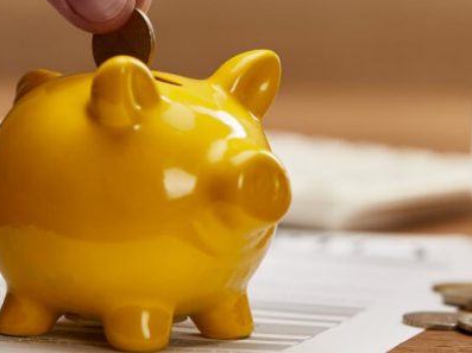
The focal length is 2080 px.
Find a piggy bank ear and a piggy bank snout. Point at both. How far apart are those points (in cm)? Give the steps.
Piggy bank ear: pixel (121, 93), depth ≈ 54.5 cm
Piggy bank snout: pixel (257, 187), depth ≈ 54.2 cm
Difference in the image plane ≈ 4.3 cm
Depth difference = 54.5 - 54.2 = 0.3 cm
Distance = sqrt(difference in the image plane^2 + depth difference^2) = sqrt(4.3^2 + 0.3^2) = 4.3 cm
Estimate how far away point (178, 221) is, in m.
0.544
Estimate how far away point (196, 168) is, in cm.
54.7
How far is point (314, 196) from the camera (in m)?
0.772
